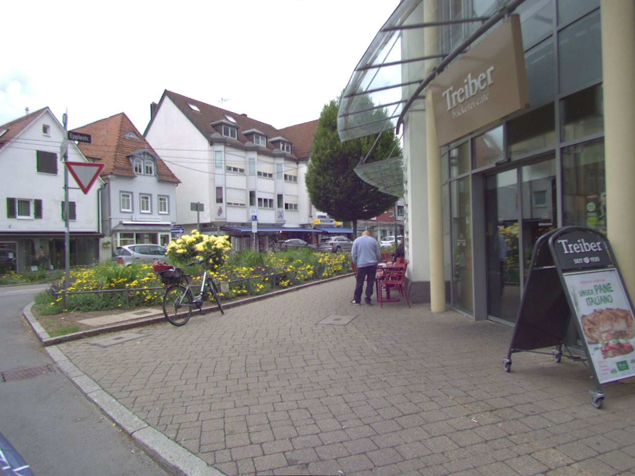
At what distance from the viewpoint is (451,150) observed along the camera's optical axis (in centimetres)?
721

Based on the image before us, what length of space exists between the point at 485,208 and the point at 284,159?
35872mm

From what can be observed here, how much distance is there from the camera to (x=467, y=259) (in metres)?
7.17

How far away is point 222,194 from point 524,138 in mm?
30206

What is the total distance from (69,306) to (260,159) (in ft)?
105

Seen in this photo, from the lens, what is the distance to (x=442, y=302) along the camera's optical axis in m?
7.11

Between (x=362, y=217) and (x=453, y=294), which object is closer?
(x=453, y=294)

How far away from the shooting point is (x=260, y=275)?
1116 centimetres

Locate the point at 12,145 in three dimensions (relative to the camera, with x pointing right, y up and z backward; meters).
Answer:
(-17.74, 5.22, -22.39)

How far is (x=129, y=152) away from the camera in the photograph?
29435 millimetres

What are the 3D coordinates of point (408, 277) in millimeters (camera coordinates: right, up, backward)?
(2031, -866, -8958)

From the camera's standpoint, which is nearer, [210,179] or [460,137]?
[460,137]

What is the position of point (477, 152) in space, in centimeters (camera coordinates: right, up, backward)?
(251, 130, -631)

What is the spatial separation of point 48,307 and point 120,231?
2034cm

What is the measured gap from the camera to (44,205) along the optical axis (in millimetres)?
23639

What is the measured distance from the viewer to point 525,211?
215 inches

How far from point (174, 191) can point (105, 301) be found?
24.9 meters

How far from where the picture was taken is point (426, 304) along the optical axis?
317 inches

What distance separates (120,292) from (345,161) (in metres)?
12.0

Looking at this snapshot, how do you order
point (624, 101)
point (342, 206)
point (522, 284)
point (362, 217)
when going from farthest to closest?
point (342, 206) → point (362, 217) → point (522, 284) → point (624, 101)

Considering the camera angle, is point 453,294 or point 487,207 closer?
point 487,207

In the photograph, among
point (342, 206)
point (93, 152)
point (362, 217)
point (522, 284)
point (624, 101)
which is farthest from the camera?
point (93, 152)

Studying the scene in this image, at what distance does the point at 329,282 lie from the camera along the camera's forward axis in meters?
13.3
